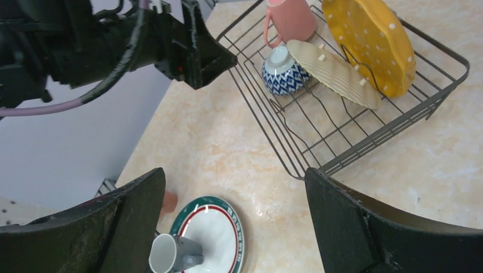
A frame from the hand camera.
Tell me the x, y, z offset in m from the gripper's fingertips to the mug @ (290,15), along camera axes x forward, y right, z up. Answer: (0.340, 0.102, 0.266)
